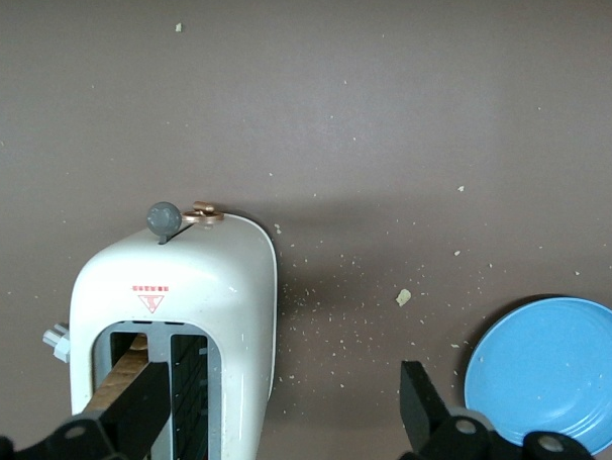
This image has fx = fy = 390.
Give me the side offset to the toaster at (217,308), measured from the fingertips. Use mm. 52 mm left
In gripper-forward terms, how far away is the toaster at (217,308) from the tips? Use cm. ~9.6 cm
